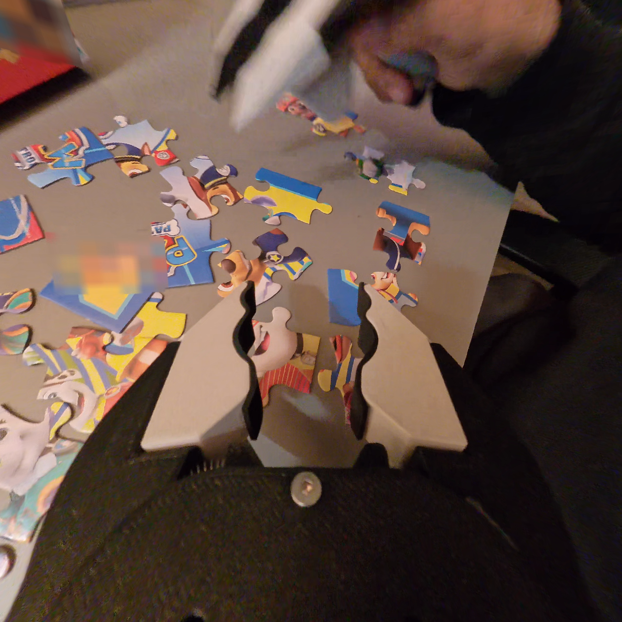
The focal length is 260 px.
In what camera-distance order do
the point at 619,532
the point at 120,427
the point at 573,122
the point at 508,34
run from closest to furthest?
the point at 120,427, the point at 619,532, the point at 508,34, the point at 573,122

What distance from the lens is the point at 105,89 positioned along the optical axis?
0.247 m

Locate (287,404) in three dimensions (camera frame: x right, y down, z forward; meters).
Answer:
(-0.015, 0.060, 0.166)

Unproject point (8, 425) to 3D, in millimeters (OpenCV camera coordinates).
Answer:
(-163, 62, 140)

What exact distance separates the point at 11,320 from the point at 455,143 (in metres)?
0.421

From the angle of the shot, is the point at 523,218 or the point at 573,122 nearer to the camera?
the point at 573,122

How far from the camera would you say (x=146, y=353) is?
0.164 metres

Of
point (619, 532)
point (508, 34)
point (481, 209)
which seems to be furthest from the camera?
point (481, 209)

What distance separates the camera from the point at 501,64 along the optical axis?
6.61 inches

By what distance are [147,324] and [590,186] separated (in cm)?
38.1

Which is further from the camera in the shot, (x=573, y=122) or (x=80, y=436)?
(x=573, y=122)

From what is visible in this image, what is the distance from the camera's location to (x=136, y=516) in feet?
0.152

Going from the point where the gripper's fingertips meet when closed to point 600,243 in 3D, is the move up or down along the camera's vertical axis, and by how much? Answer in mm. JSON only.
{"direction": "up", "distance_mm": 61}

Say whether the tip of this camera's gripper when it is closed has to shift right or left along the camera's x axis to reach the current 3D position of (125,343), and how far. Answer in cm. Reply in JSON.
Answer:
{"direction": "left", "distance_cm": 11.8}

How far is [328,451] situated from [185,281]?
5.86 inches

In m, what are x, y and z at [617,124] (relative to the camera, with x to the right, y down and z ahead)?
(0.229, -0.140, 0.195)

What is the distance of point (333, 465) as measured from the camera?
0.514 ft

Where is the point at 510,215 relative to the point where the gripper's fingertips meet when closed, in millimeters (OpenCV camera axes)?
(259, -109, 185)

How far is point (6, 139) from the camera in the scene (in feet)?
0.688

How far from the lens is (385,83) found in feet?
0.602

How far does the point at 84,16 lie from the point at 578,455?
586 mm

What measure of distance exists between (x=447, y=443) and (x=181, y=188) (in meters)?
0.248

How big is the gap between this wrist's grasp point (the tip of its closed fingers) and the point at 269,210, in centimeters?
10.5

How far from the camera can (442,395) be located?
7.4cm

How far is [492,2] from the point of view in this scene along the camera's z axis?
13.8 cm

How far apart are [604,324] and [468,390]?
200 mm

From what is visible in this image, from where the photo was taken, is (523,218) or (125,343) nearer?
(125,343)
